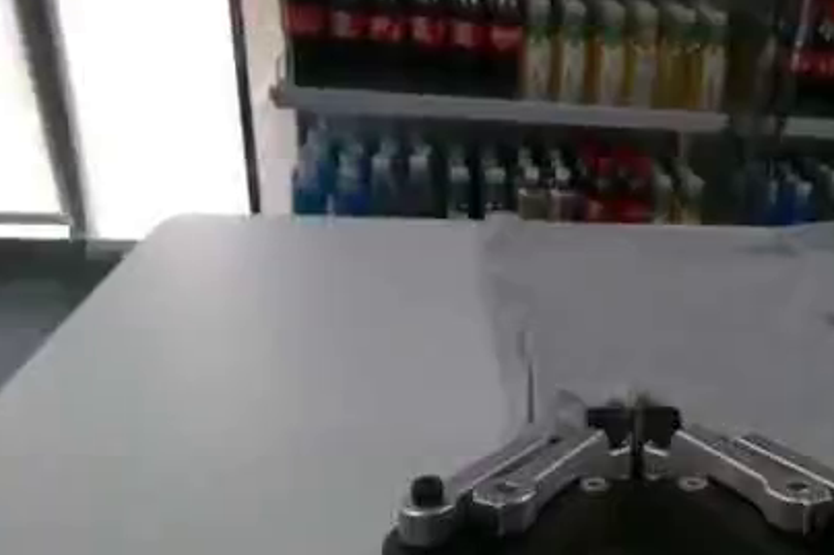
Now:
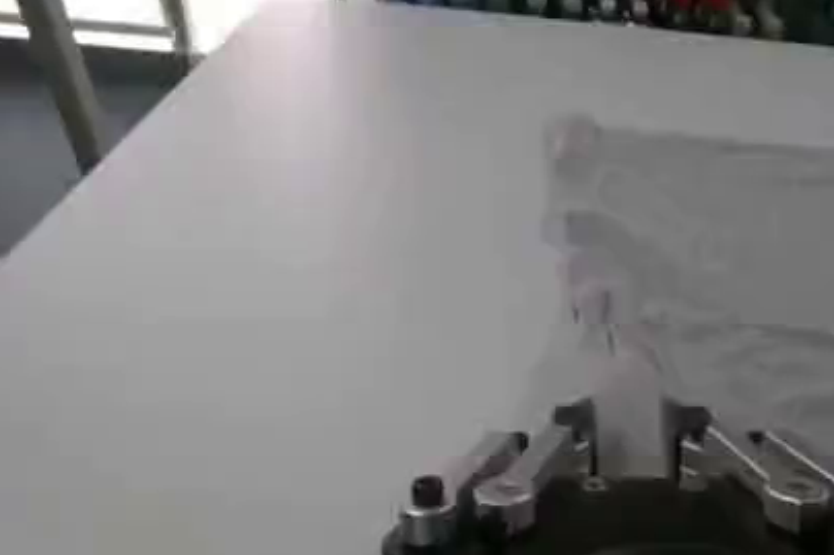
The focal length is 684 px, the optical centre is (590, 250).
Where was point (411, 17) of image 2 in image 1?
[324, 231]
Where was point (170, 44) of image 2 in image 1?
[66, 231]
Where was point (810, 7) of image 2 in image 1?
[726, 165]
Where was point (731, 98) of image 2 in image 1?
[675, 299]
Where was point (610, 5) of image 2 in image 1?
[533, 174]
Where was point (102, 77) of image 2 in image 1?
out of view
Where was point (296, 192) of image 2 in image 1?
[174, 495]
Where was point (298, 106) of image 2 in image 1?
[186, 363]
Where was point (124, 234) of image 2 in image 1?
out of view
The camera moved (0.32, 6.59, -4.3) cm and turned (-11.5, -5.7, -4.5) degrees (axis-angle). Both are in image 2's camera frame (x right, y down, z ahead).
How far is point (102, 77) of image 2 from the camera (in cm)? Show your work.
In image 1: out of view, so can't triangulate
Estimated depth: about 206.6 cm
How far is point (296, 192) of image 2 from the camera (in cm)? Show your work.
In image 1: (174, 495)
Lens distortion: small
Corrected for the turn = (174, 495) rotated by (11.5, 5.7, 4.5) degrees = (267, 313)
Parallax in y = 313 - 192 = 121 px
Pixels from centre = 313 - 250 = 63 px
Depth = (focal length * move down - pixels from centre * move ahead) / parallax = (684 * 6.59 - 63 * (-4.3)) / 121 = (4507.56 - (-270.9)) / 121 = 4778.46 / 121 = 39.5 cm
